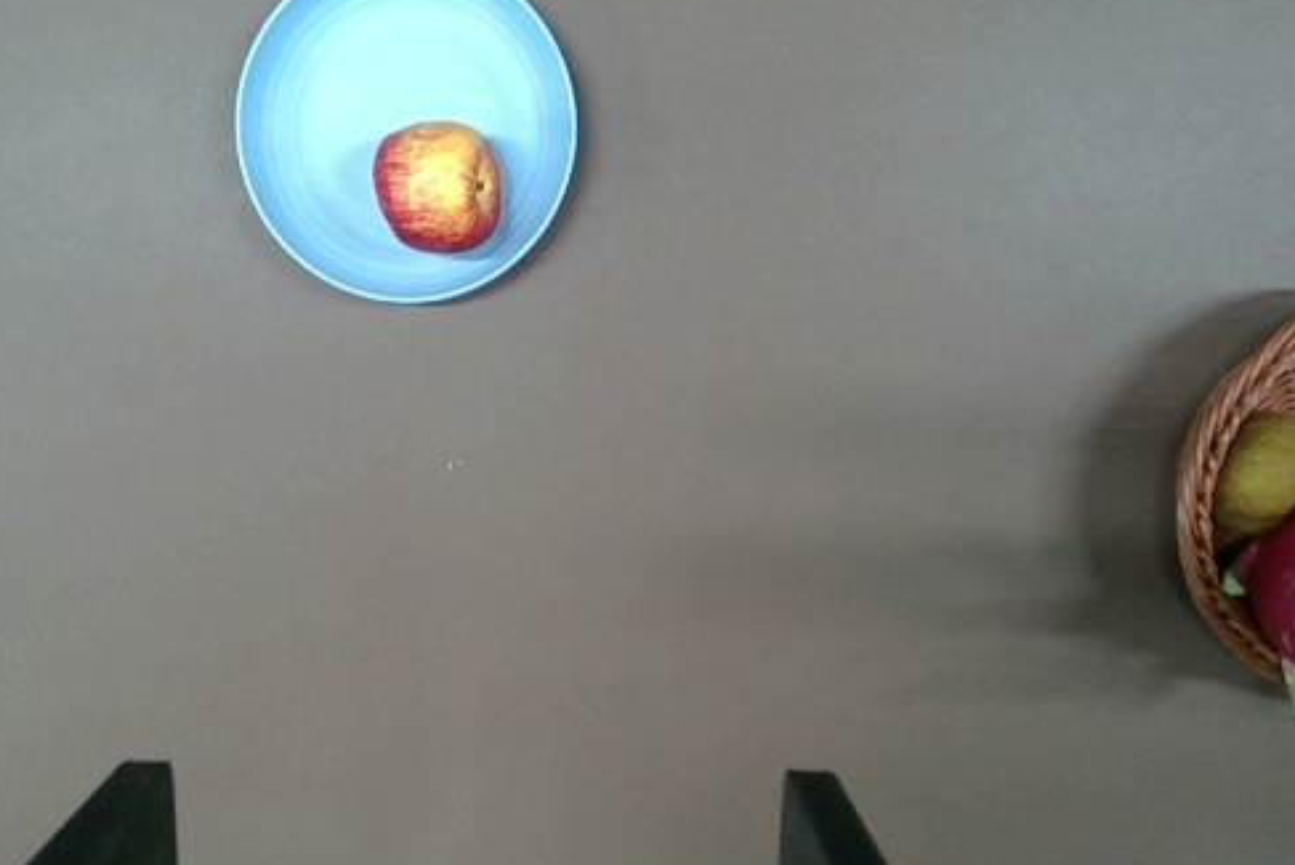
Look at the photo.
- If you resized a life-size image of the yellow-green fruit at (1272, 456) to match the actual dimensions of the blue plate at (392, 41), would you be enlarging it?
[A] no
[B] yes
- B
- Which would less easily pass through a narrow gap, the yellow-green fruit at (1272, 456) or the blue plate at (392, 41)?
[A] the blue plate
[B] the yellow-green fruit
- A
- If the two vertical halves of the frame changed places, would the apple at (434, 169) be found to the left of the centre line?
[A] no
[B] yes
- A
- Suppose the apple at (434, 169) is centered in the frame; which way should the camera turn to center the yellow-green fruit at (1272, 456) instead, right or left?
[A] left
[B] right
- B
